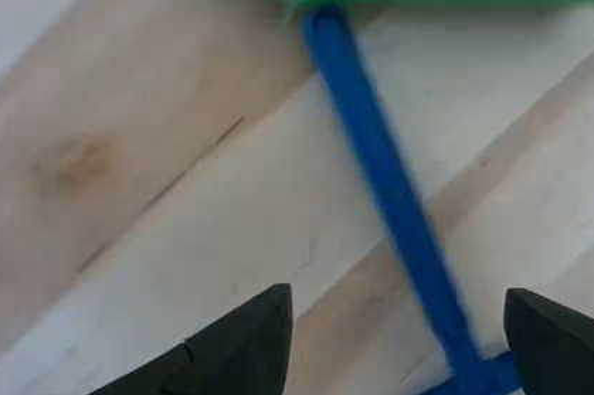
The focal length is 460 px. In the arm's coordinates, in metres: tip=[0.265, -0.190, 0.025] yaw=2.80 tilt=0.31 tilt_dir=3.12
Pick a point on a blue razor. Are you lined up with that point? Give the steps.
Blue razor: pixel (400, 244)
Where the gripper would land: (374, 276)
Offset right in the picture ≈ 0.006 m
Offset up in the picture ≈ 0.011 m
Picture right, in the arm's axes = (cos(yaw), sin(yaw)) = (cos(2.80), sin(2.80)) = (-0.942, 0.335)
Picture up, in the arm's axes = (-sin(yaw), cos(yaw)) = (-0.335, -0.942)
Move = offset right × picture right + offset up × picture up = 0.006 × (-0.942, 0.335) + 0.011 × (-0.335, -0.942) = (-0.009, -0.008) m
Goal = tip + move = (0.265, -0.190) + (-0.009, -0.008) = (0.256, -0.198) m
Distance to move = √((-0.009)² + (-0.008)²) = 0.012 m
Lined up (within 0.02 m)? 0.012 < 0.02, so yes
